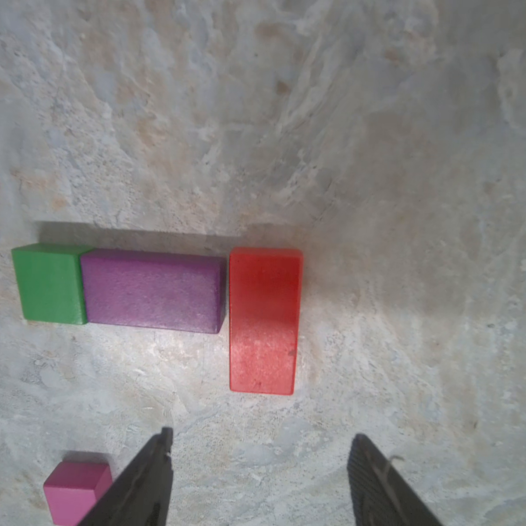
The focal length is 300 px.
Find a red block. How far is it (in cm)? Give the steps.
Pixel: (265, 271)
Edge pixels: (229, 319), (298, 322)
Size in the image = √((298 − 229)² + (322 − 319)²) = 69 px
Real size ≈ 2.9 cm
Depth = focal length × real size / size in the image = 300 × 2.9 / 69 = 12.6 cm
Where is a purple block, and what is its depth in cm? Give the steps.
Pixel: (143, 289)
Edge pixels: (83, 285), (224, 295)
Size in the image = √((224 − 83)² + (295 − 285)²) = 141 px
Real size ≈ 6.2 cm
Depth = focal length × real size / size in the image = 300 × 6.2 / 141 = 13.2 cm
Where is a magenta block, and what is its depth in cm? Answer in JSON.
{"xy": [78, 483], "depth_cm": 16.4}
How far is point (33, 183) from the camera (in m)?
0.135
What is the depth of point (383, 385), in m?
0.146
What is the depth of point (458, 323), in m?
0.135
